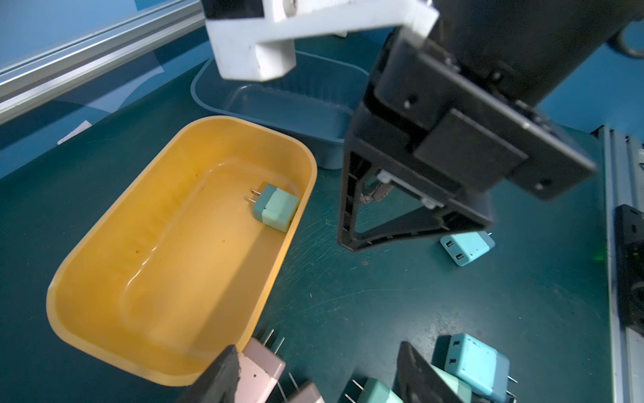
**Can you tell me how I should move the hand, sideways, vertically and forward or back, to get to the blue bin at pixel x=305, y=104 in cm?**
It needs 2.2 centimeters to the left, 7.0 centimeters up and 34.8 centimeters forward.

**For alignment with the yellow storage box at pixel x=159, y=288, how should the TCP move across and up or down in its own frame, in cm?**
Aligning the claw with the yellow storage box at pixel x=159, y=288 in the gripper frame takes 15.9 centimeters to the left and 7.7 centimeters down.

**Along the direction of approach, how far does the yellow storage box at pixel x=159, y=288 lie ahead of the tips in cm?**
Around 10.7 centimeters forward.

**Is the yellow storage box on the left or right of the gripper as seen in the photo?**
Hmm, left.

